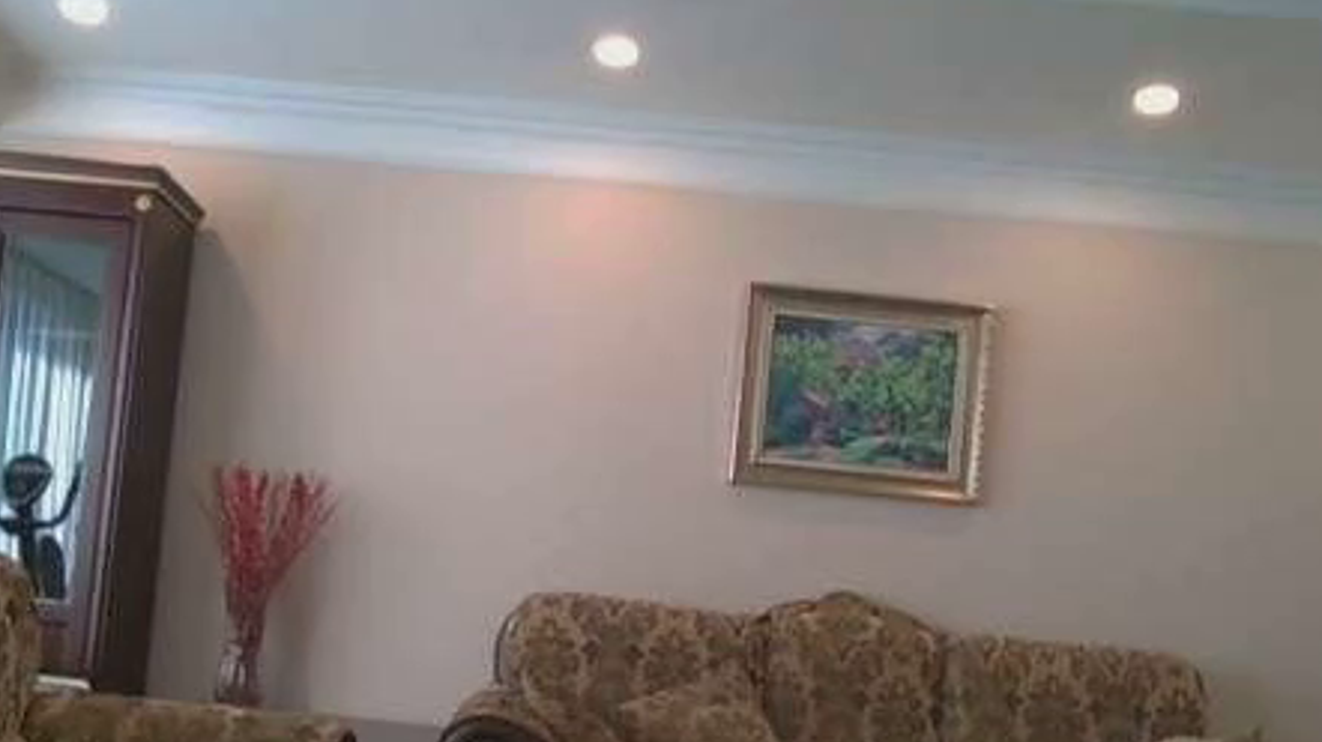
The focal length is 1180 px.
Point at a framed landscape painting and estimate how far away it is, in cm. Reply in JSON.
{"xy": [865, 393], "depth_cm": 378.6}
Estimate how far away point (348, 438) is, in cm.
379.1
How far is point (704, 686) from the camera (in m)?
3.34
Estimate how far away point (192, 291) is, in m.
3.82
